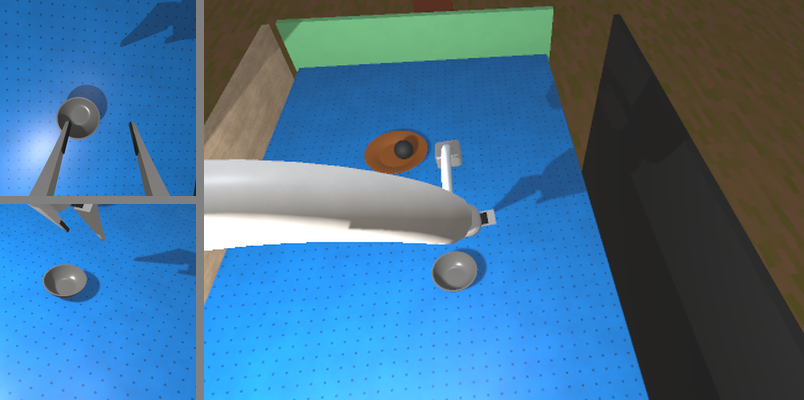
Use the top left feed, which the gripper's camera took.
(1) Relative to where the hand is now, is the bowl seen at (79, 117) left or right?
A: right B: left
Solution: B: left
